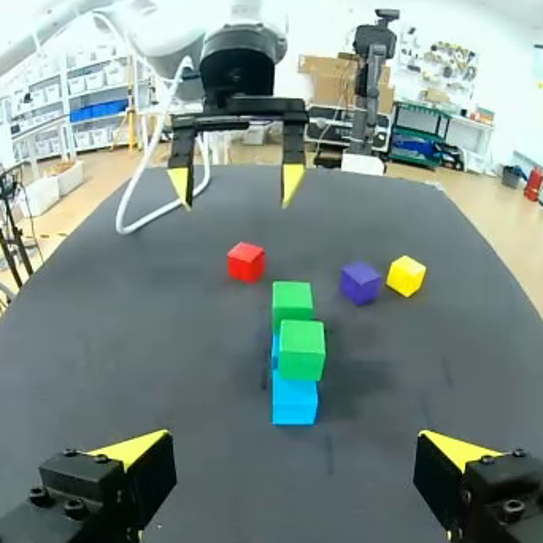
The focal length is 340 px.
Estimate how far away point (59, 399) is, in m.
0.221
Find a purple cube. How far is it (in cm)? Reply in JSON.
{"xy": [362, 283], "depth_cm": 32.9}
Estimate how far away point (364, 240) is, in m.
0.452
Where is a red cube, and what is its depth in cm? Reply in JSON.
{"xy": [245, 259], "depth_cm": 34.1}
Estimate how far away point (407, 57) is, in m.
3.280
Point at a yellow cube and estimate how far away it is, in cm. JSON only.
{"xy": [408, 273], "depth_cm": 35.2}
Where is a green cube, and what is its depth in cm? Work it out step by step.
Location: (302, 337)
Edges: (301, 321), (301, 380)
Size in pixels = 380 - 321 = 59 px
Real size: about 4.0 cm
Distance from the camera = focal length * real size / size in pixels = 340 * 4.0 / 59 = 23.1 cm
